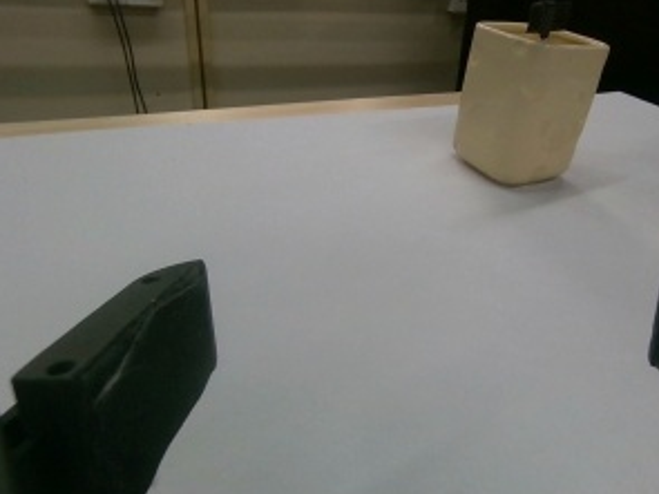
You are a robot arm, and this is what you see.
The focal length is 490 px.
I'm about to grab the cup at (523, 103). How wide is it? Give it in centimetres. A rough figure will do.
10 centimetres

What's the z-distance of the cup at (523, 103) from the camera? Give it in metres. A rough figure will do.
0.34 metres

